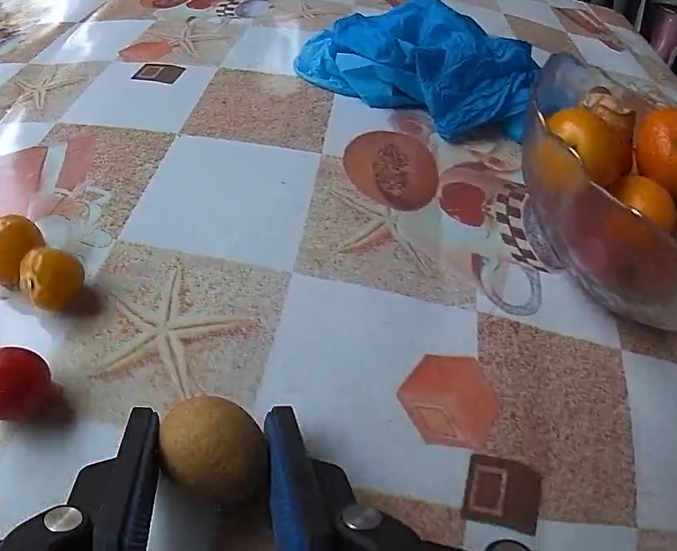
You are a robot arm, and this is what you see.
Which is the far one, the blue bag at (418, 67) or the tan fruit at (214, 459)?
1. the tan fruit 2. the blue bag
2. the blue bag
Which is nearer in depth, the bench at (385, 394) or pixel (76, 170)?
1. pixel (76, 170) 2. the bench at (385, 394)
2. the bench at (385, 394)
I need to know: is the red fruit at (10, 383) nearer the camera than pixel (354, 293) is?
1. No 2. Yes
2. Yes
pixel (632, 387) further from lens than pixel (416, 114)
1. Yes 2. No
2. No
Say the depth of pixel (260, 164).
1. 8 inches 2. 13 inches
1. 8 inches
